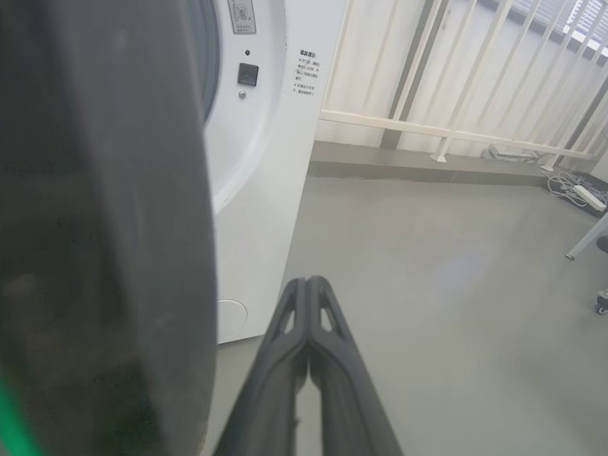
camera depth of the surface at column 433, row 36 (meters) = 1.33
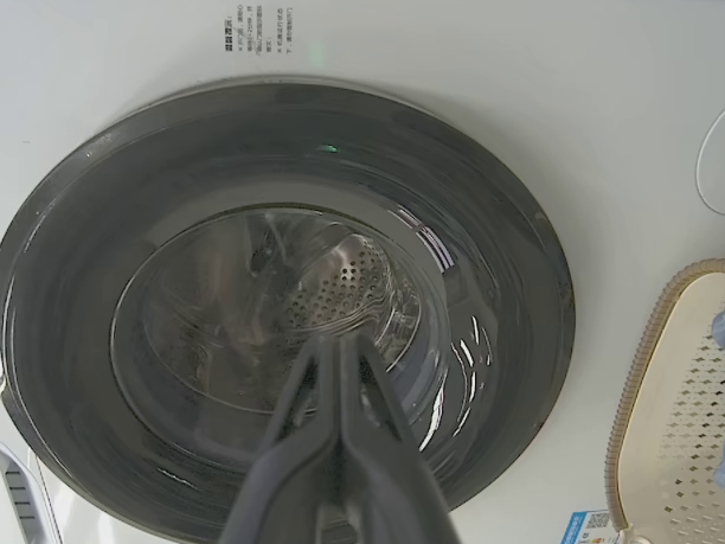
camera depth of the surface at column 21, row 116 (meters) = 0.37
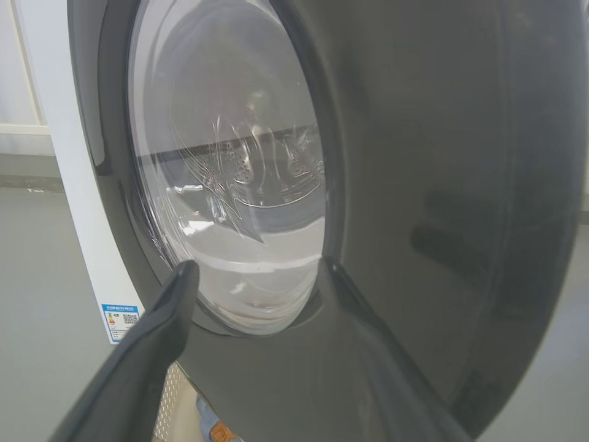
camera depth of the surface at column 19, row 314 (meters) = 0.62
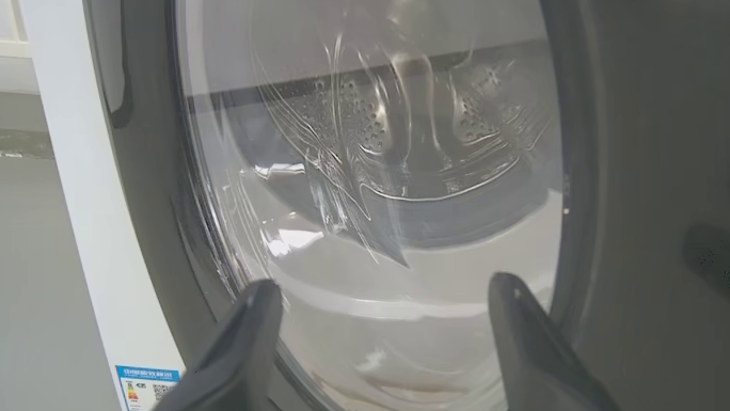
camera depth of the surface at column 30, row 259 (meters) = 0.95
